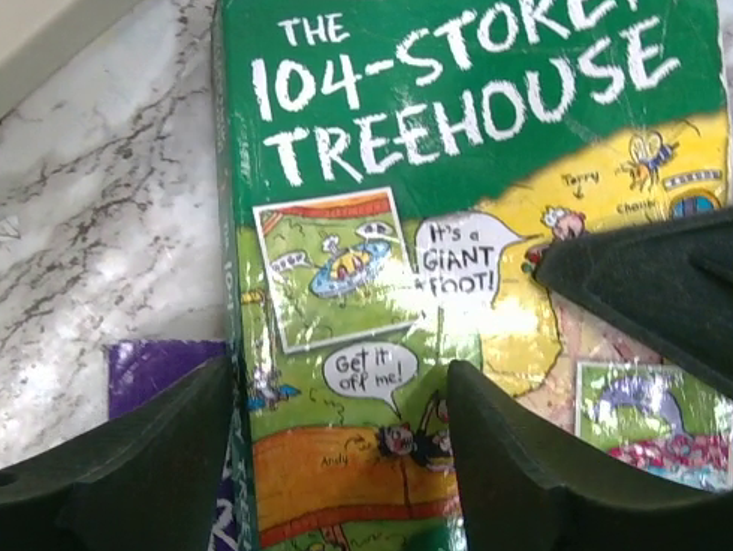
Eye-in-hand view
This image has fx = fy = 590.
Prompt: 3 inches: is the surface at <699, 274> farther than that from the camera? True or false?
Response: True.

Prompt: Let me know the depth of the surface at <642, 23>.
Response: 16.2 centimetres.

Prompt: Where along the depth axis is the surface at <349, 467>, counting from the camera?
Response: 14.0 centimetres.

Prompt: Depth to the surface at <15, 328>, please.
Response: 17.4 centimetres.

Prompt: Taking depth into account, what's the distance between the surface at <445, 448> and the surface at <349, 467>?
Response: 2.5 centimetres.

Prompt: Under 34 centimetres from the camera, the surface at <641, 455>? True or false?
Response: True.

